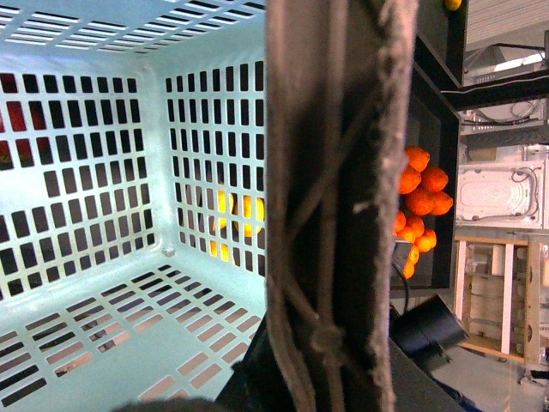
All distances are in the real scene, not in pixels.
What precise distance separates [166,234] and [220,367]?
0.171m

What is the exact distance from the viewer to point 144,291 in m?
0.324

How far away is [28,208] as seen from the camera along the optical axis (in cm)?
27.3

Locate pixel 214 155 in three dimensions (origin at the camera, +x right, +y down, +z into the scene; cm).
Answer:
(-5.4, -4.9, 30.8)

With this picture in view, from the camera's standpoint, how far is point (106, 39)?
9.85 inches

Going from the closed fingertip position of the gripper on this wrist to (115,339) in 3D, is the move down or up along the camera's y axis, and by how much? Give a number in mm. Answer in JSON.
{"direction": "down", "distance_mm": 80}

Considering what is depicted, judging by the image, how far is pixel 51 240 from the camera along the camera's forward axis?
0.290m

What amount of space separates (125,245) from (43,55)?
0.178m

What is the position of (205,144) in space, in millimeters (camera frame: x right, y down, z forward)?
(-63, -60, 313)

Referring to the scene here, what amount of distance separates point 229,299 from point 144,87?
0.211 m

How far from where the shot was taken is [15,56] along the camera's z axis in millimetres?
238

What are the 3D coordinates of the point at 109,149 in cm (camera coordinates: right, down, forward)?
(-15.0, -5.5, 31.0)

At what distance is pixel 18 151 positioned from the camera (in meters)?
0.259

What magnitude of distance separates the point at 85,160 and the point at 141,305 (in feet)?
0.448

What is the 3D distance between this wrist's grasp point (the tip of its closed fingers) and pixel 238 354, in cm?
17.8

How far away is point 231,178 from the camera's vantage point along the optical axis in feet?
0.998

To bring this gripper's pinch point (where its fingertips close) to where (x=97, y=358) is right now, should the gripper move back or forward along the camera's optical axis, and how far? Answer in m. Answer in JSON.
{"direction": "forward", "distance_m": 0.148}

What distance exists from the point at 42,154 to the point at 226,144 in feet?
0.480

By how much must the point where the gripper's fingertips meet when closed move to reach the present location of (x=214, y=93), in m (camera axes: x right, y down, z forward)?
(-0.059, -0.119, 0.185)

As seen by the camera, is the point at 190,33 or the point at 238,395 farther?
the point at 190,33

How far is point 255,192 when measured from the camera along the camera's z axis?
29.4 centimetres

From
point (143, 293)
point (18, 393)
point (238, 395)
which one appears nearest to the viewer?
point (238, 395)

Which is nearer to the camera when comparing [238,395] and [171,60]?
[238,395]

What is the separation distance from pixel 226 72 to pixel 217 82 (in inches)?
0.52

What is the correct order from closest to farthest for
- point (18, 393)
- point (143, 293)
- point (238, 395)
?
1. point (238, 395)
2. point (18, 393)
3. point (143, 293)

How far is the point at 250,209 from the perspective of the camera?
0.301 meters

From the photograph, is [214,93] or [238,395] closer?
[238,395]
